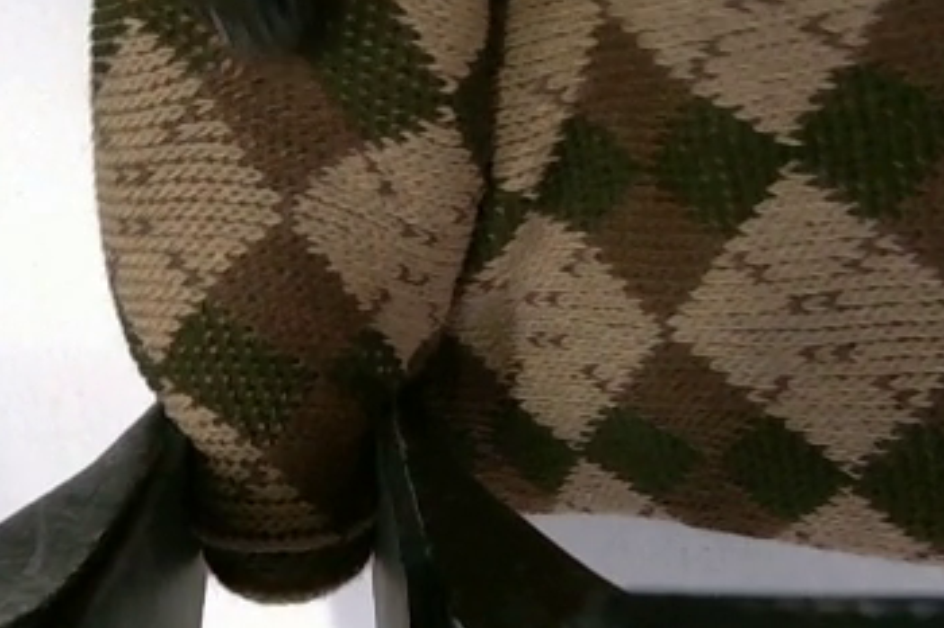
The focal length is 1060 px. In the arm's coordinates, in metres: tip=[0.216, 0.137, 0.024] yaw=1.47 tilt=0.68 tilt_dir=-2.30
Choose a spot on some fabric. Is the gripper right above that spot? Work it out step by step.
Fabric: pixel (732, 157)
Going straight down, the gripper lands at: (328, 374)
Offset right in the picture ≈ 0.052 m
Offset up in the picture ≈ 0.046 m
Picture right, in the arm's axes = (cos(yaw), sin(yaw)) = (cos(1.47), sin(1.47)) = (0.101, 0.995)
Picture up, in the arm's axes = (-sin(yaw), cos(yaw)) = (-0.995, 0.101)
Move = offset right * picture right + offset up * picture up = 0.052 * (0.101, 0.995) + 0.046 * (-0.995, 0.101) = (-0.041, 0.056) m
New position = tip + move = (0.216, 0.137) + (-0.041, 0.056) = (0.175, 0.193) m
Distance to move = sqrt((-0.041)^2 + 0.056^2) = 0.069 m
Lined up (within 0.02 m)? 0.069 >= 0.02, so no
